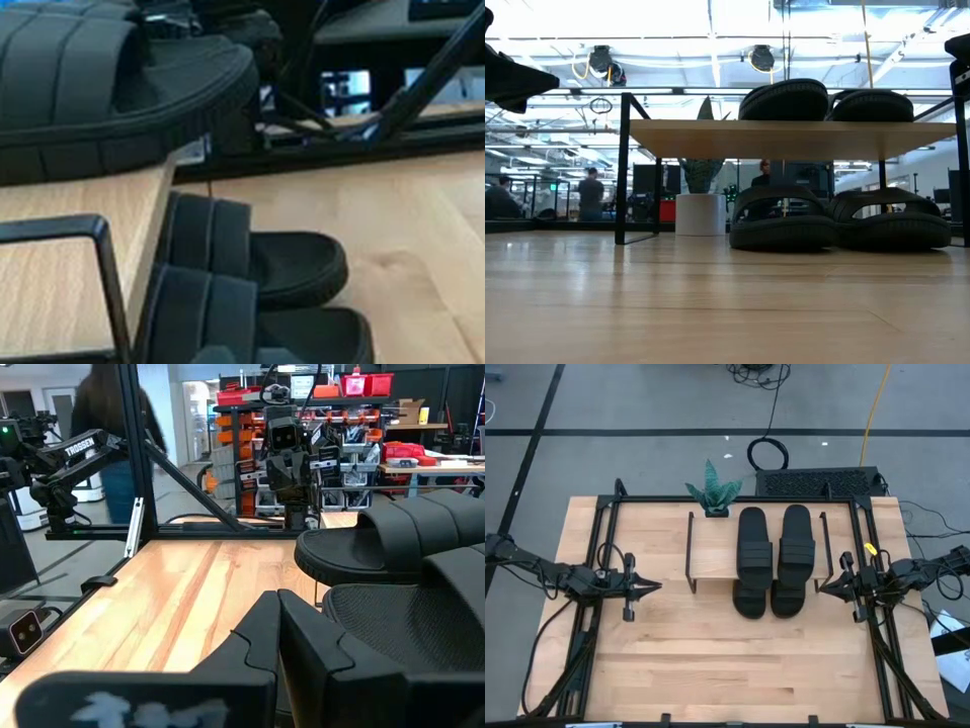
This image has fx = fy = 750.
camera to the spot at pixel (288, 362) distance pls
about 0.098 meters

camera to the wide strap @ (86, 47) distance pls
about 0.291 meters

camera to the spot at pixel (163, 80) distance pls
about 0.328 meters

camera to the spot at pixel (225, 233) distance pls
about 0.472 meters

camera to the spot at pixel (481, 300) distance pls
about 0.469 meters

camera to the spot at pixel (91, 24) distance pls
about 0.311 meters

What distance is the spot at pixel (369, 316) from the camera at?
about 0.466 meters

